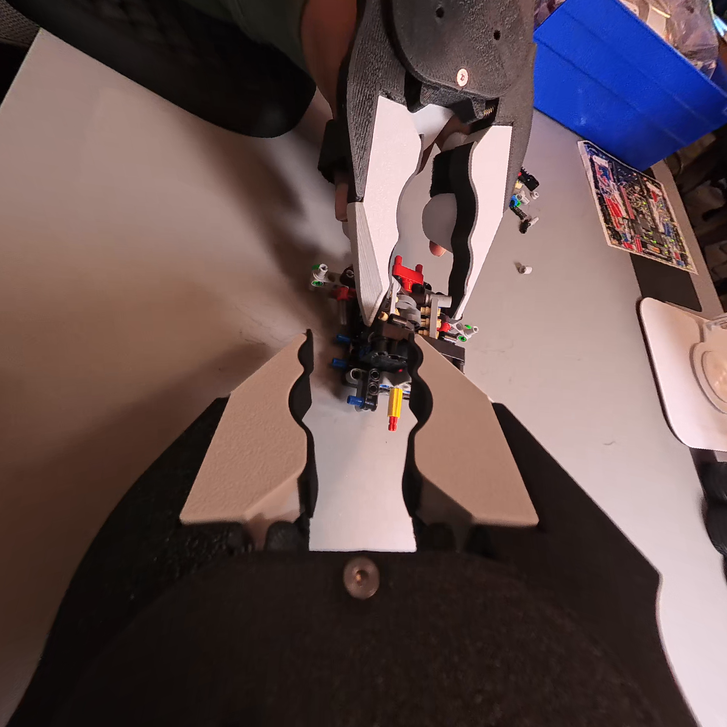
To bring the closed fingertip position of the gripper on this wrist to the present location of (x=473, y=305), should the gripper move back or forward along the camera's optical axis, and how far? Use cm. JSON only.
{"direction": "forward", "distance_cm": 9.7}

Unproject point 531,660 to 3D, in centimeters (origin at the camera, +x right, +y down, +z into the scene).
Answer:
(2.3, 4.0, 4.1)

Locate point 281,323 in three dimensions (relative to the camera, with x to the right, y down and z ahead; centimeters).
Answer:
(-5.0, -2.4, 18.5)

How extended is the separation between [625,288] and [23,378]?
506 mm

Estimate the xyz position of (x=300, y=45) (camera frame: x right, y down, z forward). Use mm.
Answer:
(-34, -172, 165)

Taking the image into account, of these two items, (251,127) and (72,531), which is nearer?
(72,531)

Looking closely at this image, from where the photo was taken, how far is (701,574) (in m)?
0.263

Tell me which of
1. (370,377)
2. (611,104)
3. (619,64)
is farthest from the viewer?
(611,104)

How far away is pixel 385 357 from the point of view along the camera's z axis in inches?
6.49

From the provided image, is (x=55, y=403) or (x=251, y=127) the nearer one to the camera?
(x=55, y=403)

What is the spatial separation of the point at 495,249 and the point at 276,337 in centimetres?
21.8

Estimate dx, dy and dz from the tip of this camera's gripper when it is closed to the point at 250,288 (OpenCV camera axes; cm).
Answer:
(-6.8, -3.1, 3.1)

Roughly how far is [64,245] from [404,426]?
8.16 inches

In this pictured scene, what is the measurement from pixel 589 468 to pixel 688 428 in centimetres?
16.4

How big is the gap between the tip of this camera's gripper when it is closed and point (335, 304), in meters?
0.058

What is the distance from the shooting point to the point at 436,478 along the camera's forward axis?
0.229ft

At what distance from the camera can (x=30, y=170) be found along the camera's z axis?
15.6 cm

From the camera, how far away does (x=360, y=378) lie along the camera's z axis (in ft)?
0.576

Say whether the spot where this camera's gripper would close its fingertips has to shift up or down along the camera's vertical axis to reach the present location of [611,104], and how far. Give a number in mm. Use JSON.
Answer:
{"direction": "up", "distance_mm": 302}

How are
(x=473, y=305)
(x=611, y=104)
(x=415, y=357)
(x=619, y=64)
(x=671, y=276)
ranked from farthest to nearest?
1. (x=671, y=276)
2. (x=611, y=104)
3. (x=619, y=64)
4. (x=473, y=305)
5. (x=415, y=357)

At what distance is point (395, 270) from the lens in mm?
194

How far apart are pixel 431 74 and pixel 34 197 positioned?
19.9 centimetres

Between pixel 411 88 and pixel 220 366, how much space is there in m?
0.162

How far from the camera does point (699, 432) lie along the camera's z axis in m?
0.318

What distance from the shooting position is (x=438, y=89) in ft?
0.439

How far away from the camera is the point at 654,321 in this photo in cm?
34.6

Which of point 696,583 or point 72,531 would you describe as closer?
point 72,531
